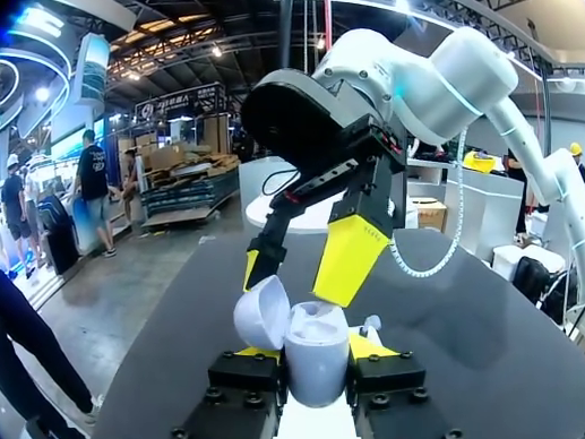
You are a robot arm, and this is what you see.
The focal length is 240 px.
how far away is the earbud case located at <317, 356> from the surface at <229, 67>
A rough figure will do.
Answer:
6270 millimetres
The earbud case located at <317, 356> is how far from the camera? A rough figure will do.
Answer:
74 millimetres
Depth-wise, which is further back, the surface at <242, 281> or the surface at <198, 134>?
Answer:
the surface at <198, 134>
